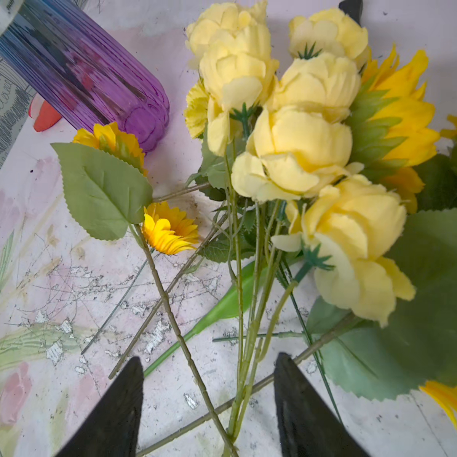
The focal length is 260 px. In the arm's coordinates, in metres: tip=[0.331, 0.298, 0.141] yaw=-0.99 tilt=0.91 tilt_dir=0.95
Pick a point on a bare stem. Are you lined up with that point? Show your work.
Bare stem: at (136, 229)
Going straight down, the gripper lands at: (265, 350)
Gap right in the picture ≈ -0.108 m
Gap up in the picture ≈ 0.092 m
Picture right, in the arm's axes = (cos(yaw), sin(yaw)) = (cos(-0.99), sin(-0.99)) = (0.549, -0.836)
Picture up, in the arm's axes = (-sin(yaw), cos(yaw)) = (0.836, 0.549)
Move = gap right × picture right + gap up × picture up = -0.108 × (0.549, -0.836) + 0.092 × (0.836, 0.549) = (0.018, 0.141) m
New position = tip + move = (0.331, 0.298) + (0.018, 0.141) = (0.349, 0.439) m
Length of the move = √(0.018² + 0.141²) = 0.142 m
Lined up (within 0.02 m)? 0.142 ≥ 0.02, so no
